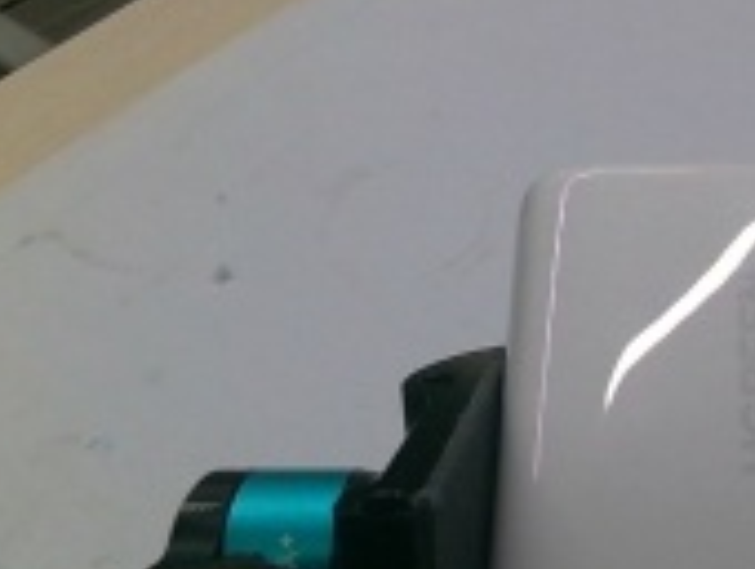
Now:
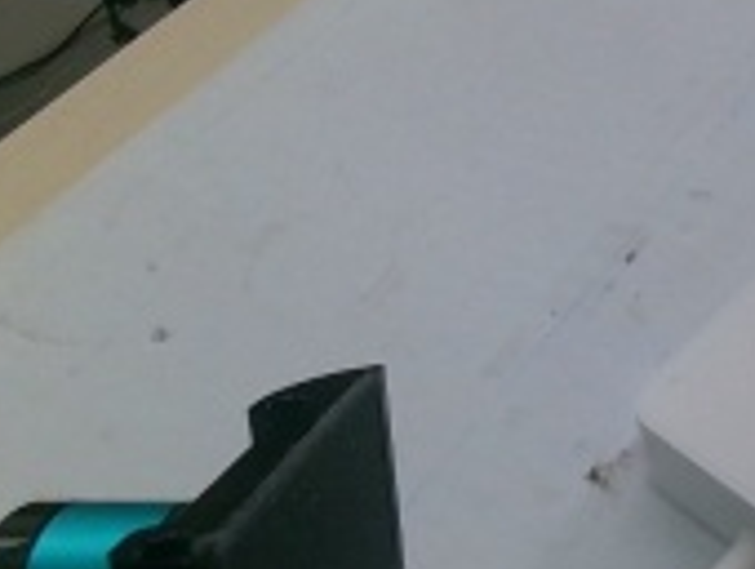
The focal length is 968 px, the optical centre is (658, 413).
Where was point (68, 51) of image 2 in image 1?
out of view
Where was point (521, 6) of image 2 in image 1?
out of view
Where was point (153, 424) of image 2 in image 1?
[205, 374]
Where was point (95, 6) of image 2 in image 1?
out of view
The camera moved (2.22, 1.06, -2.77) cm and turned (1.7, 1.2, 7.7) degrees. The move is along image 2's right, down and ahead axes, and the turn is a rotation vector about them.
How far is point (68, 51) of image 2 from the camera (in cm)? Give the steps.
In image 1: out of view, so can't triangulate
Depth: about 177.9 cm
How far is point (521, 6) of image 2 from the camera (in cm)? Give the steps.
In image 1: out of view, so can't triangulate
Depth: about 37.5 cm
